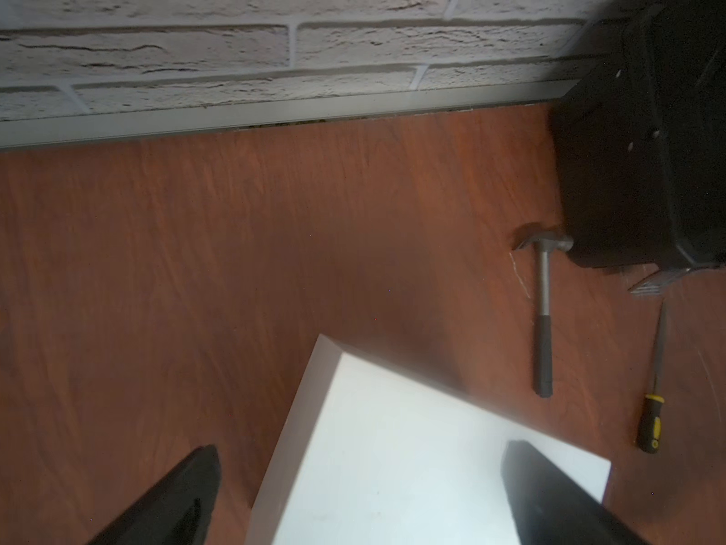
How far to the side of the end effector does the hammer located at [548, 241] lie? -> 20.3 cm to the right
How far away is the yellow-handled screwdriver located at [650, 417] from the hand's fingertips? -> 43.1 cm
How much approach distance remains between the fingertips and the hammer located at [548, 241]? -> 25.6 cm
